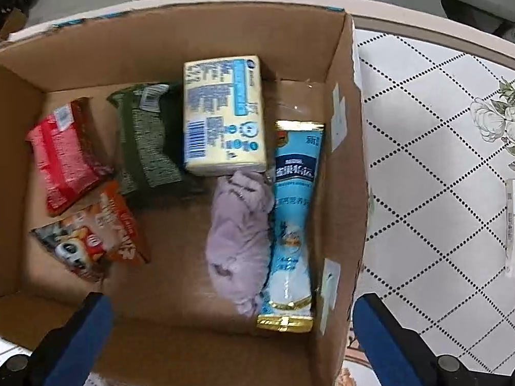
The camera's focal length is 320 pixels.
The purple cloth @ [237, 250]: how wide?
45 millimeters
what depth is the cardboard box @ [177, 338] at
241 millimeters
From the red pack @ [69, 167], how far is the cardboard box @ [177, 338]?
179 millimeters
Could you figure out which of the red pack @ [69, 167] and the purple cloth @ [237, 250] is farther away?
The red pack
